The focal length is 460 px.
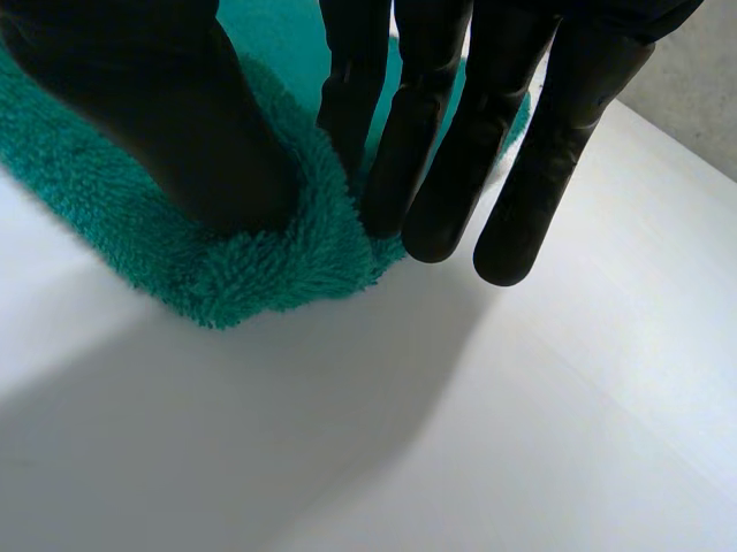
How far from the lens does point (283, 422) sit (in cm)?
12.5

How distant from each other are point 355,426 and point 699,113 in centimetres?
62.6

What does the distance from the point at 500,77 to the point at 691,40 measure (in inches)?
22.50

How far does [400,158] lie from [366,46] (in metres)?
0.035

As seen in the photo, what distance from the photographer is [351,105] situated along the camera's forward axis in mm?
140

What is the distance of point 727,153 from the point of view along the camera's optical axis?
54.3 cm

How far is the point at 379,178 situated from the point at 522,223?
44 millimetres

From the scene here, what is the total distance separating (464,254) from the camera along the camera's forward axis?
0.180 meters

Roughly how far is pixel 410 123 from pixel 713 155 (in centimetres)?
59.8

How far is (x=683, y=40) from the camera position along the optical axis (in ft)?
1.722

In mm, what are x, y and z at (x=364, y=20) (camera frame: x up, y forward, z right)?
(71, 128, 0)

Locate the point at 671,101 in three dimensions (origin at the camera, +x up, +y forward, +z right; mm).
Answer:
(210, 553, 378)

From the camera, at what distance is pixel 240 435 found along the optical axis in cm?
12.0

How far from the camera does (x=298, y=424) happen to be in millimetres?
126

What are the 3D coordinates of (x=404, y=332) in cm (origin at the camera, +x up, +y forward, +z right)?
(-2.0, 15.1, 1.3)

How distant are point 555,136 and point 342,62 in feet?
0.219

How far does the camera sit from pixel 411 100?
13.3 cm

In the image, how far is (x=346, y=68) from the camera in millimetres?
138
